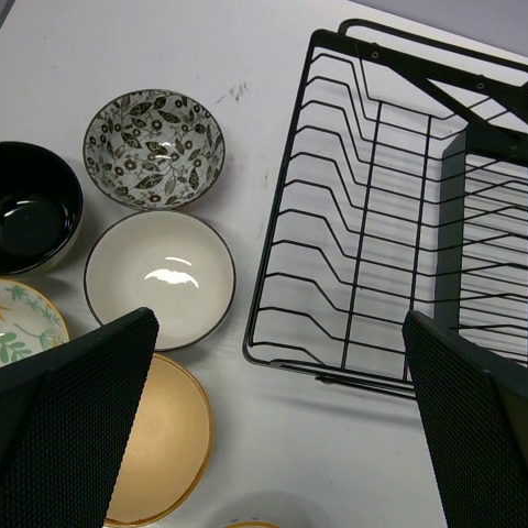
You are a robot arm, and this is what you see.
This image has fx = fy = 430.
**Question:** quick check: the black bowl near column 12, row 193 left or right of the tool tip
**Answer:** Left.

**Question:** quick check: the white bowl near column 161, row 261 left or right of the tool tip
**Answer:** Left.

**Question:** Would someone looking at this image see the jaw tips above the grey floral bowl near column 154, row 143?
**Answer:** No.

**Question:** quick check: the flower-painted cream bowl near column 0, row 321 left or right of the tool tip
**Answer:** Left.

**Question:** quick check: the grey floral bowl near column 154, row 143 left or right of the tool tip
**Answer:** Left.

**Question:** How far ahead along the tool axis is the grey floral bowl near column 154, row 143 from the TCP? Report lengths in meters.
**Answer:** 0.275 m.

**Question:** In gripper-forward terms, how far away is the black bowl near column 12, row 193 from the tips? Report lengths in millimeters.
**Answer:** 201 mm.

